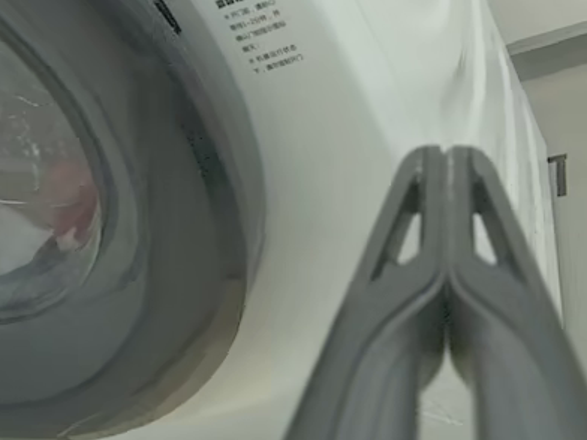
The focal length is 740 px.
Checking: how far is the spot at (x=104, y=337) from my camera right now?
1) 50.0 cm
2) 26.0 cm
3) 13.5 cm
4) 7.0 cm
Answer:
1
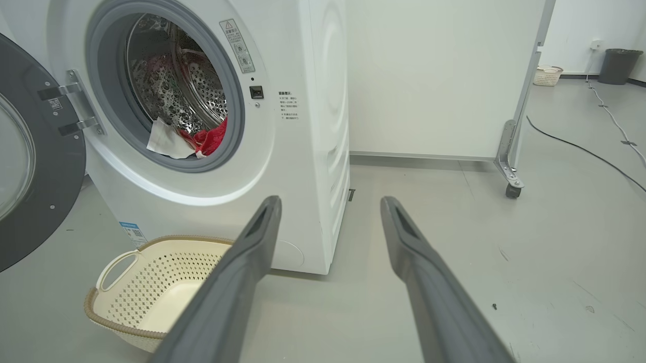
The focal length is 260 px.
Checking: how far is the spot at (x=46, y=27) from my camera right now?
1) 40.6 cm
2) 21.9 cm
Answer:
1
